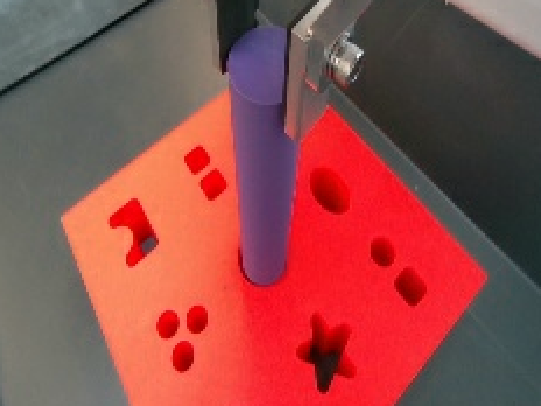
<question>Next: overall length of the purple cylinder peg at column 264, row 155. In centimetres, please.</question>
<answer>Approx. 13.9 centimetres.</answer>
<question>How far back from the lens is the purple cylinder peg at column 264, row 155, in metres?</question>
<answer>Approx. 0.157 metres.</answer>
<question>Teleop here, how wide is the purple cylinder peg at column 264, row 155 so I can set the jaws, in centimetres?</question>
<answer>Approx. 2.7 centimetres.</answer>
